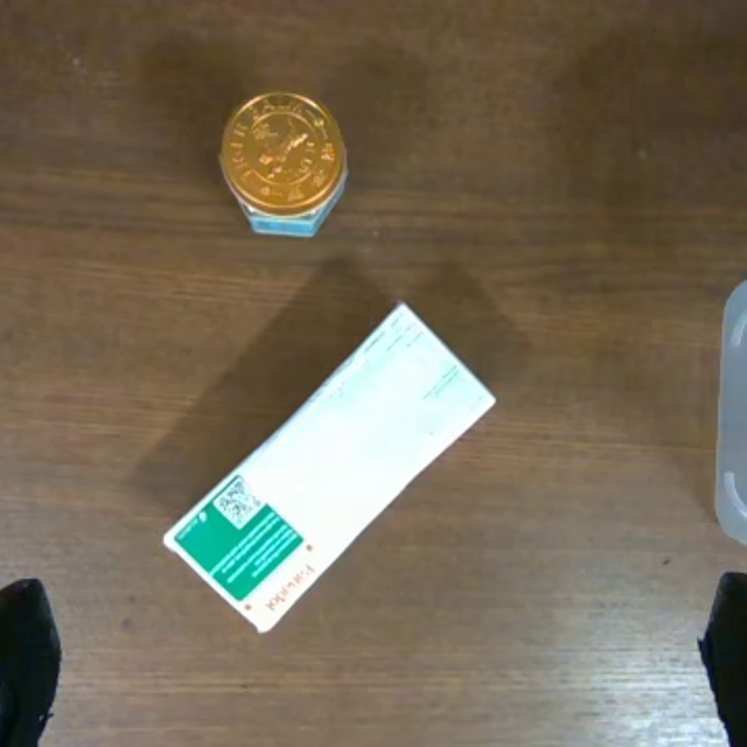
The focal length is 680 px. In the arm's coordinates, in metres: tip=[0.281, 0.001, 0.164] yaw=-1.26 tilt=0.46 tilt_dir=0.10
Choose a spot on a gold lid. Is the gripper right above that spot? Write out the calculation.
Gold lid: at (283, 148)
Where the gripper would land: (344, 467)
Gap right in the picture ≈ -0.022 m
Gap up in the picture ≈ 0.106 m
Picture right, in the arm's axes = (cos(yaw), sin(yaw)) = (cos(-1.26), sin(-1.26)) = (0.306, -0.952)
Picture up, in the arm's axes = (-sin(yaw), cos(yaw)) = (0.952, 0.306)
Move = gap right · picture right + gap up · picture up = -0.022 · (0.306, -0.952) + 0.106 · (0.952, 0.306) = (0.094, 0.053) m
Target = tip + move = (0.281, 0.001) + (0.094, 0.053) = (0.375, 0.054) m
Distance to move = √(0.094² + 0.053²) = 0.108 m
Lined up (within 0.02 m)? 0.108 ≥ 0.02, so no
